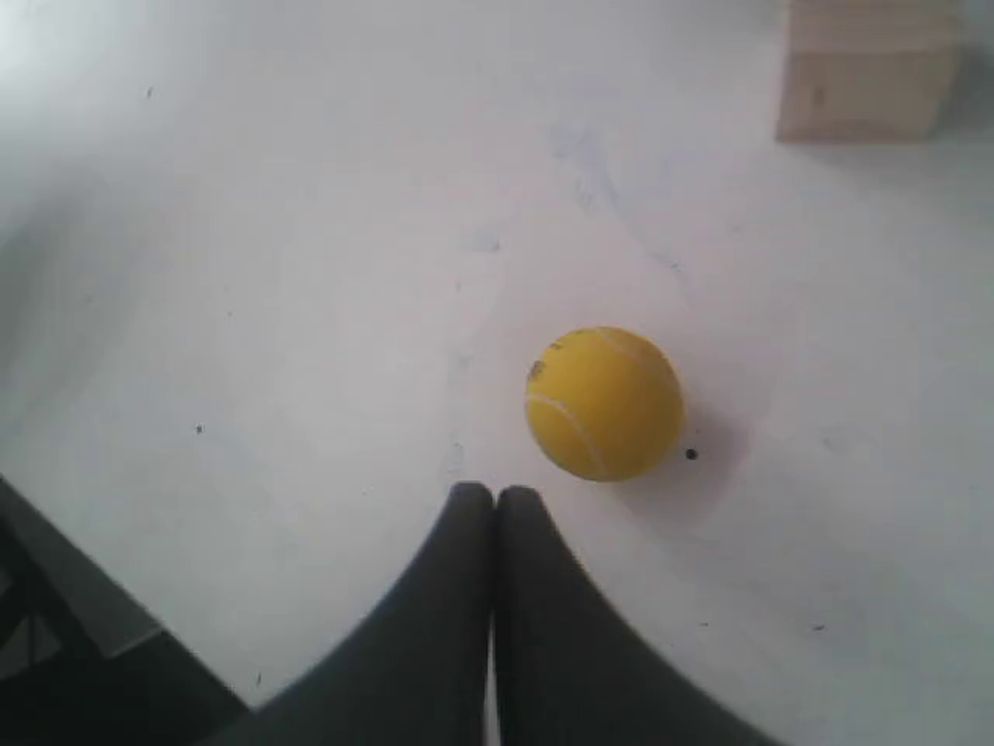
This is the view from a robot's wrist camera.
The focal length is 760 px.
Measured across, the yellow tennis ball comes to 0.06 m.
